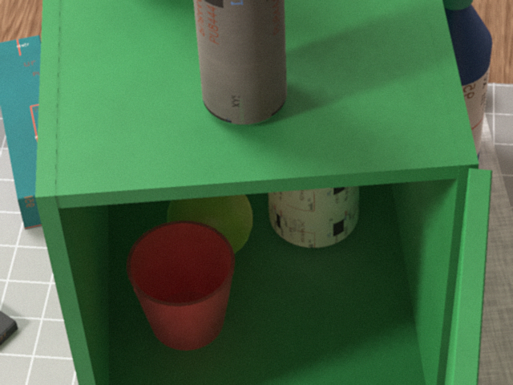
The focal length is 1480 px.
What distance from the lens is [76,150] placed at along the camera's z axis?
906 mm

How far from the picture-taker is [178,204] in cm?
118.3

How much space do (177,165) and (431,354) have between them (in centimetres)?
29.1

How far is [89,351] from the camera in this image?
101.2 cm

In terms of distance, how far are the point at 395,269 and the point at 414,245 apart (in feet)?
0.242

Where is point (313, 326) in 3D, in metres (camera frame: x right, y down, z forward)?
(0.045, 0.106, 1.170)

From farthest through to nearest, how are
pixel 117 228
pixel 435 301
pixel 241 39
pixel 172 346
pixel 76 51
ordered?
1. pixel 117 228
2. pixel 172 346
3. pixel 435 301
4. pixel 76 51
5. pixel 241 39

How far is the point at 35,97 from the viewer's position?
1.308m

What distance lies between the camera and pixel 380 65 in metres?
0.944

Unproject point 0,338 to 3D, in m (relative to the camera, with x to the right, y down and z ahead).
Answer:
(-0.205, 0.117, 1.180)

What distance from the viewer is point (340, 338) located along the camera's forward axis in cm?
116.2

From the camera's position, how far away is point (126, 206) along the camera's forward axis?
1.257m

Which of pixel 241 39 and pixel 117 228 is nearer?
pixel 241 39

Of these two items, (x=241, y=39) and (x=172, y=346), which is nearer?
(x=241, y=39)

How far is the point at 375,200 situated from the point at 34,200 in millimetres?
288

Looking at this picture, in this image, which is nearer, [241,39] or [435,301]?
[241,39]

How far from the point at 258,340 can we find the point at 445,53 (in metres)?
0.320

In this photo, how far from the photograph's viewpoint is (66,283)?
94.7cm

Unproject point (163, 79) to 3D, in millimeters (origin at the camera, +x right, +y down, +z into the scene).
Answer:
(-59, -72, 943)

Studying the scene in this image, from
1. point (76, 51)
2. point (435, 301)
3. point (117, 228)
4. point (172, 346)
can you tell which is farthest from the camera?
point (117, 228)

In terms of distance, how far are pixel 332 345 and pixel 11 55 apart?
1.367 feet

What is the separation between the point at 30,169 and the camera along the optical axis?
1.252 m

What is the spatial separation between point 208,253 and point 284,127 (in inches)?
10.47
